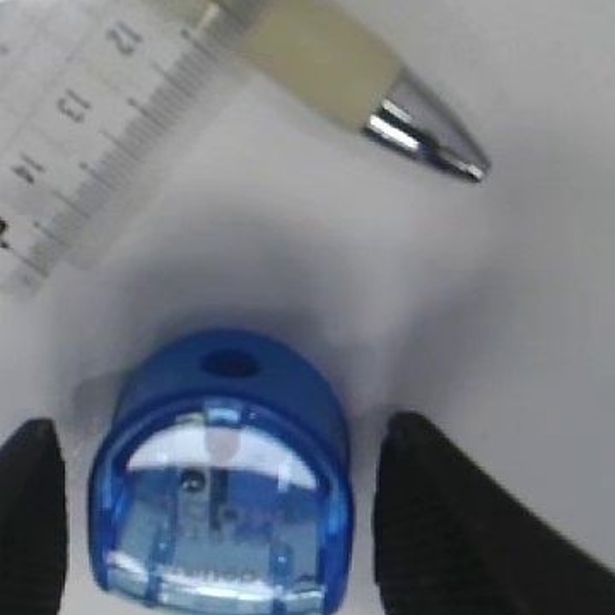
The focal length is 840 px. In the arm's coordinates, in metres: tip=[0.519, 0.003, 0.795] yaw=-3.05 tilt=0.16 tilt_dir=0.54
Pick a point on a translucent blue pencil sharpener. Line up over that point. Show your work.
Translucent blue pencil sharpener: at (221, 489)
Spot straight below the gripper: (213, 440)
Gap right in the image ≈ 0.002 m
Gap up in the image ≈ 0.000 m
Image right, in the arm's axes = (cos(yaw), sin(yaw)) = (cos(-3.05), sin(-3.05)) = (-0.996, -0.091)
Image up, in the arm's axes = (-sin(yaw), cos(yaw)) = (0.091, -0.996)
Move = gap right × image right + gap up × image up = 0.002 × (-0.996, -0.091) + 0.000 × (0.091, -0.996) = (-0.002, 0.000) m
New position = tip + move = (0.519, 0.003) + (-0.002, 0.000) = (0.517, 0.003) m
Distance to move = √((-0.002)² + 0.000²) = 0.002 m
Lined up already (within 0.02 m)? 0.002 < 0.02, so yes
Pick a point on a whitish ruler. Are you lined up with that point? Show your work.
Whitish ruler: at (45, 82)
Spot straight below the gripper: (213, 440)
Gap right in the image ≈ -0.020 m
Gap up in the image ≈ 0.052 m
Image right, in the arm's axes = (cos(yaw), sin(yaw)) = (cos(-3.05), sin(-3.05)) = (-0.996, -0.091)
Image up, in the arm's axes = (-sin(yaw), cos(yaw)) = (0.091, -0.996)
Move = gap right × image right + gap up × image up = -0.020 × (-0.996, -0.091) + 0.052 × (0.091, -0.996) = (0.025, -0.050) m
New position = tip + move = (0.519, 0.003) + (0.025, -0.050) = (0.544, -0.047) m
Distance to move = √(0.025² + (-0.050)²) = 0.056 m
Lined up (within 0.02 m)? 0.056 ≥ 0.02, so no
